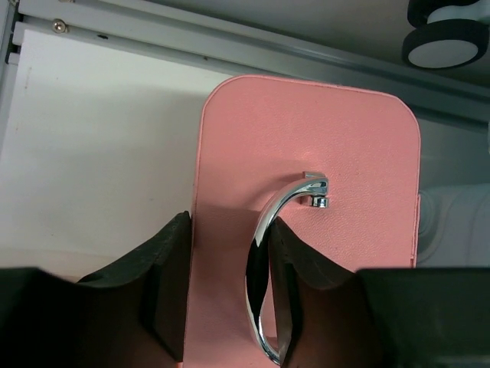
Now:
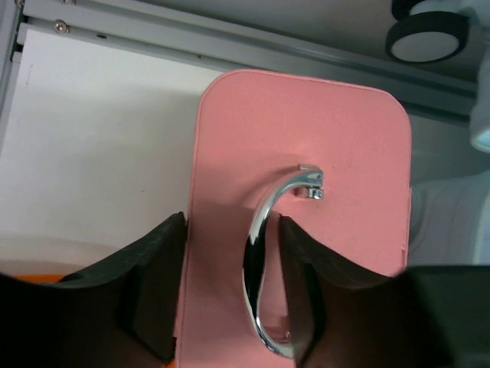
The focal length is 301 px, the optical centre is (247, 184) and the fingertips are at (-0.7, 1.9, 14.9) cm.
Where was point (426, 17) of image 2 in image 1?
[445, 25]
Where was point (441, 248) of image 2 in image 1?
[457, 256]
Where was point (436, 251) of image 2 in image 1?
[450, 259]
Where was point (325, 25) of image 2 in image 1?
[333, 26]
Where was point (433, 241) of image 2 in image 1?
[449, 250]
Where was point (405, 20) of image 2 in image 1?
[423, 28]
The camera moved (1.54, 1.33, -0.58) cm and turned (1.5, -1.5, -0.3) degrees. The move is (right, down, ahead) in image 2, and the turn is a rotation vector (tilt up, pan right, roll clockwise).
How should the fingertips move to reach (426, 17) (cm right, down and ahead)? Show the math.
In image 1: (445, 25)
Lens distortion: small
Corrected for the turn = (445, 25) rotated by (-1.5, 1.5, 0.3) degrees = (455, 33)
Disparity in x = 455 − 426 = 29 px
Pixels from centre = 455 − 247 = 208 px
Depth = (focal length × move right − pixels from centre × move ahead) / disparity = (301 × 1.54 − 208 × (-0.58)) / 29 = (463.54 − (-120.64)) / 29 = 584.18 / 29 = 20.1 cm
Right of the camera ≈ 12.0 cm
Down from the camera ≈ -11.3 cm
From the fingertips = (right, down, depth) − fingertips = (12.0, -11.3, 20.1) − (-0.7, 1.9, 14.9) = (12.7, -13.2, 5.2) cm
Is that point where the fingertips would close? no
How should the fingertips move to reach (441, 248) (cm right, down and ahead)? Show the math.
In image 1: (457, 256)
Lens distortion: small
Corrected for the turn = (457, 256) rotated by (-1.5, 1.5, 0.3) degrees = (470, 267)
Disparity in x = 470 − 441 = 29 px
Pixels from centre = 470 − 247 = 223 px
Depth = (focal length × move right − pixels from centre × move ahead) / disparity = (301 × 1.54 − 223 × (-0.58)) / 29 = (463.54 − (-129.34)) / 29 = 592.88 / 29 = 20.4 cm
Right of the camera ≈ 13.3 cm
Down from the camera ≈ 4.4 cm
From the fingertips = (right, down, depth) − fingertips = (13.3, 4.4, 20.4) − (-0.7, 1.9, 14.9) = (14.0, 2.5, 5.5) cm
Is that point where the fingertips would close? no
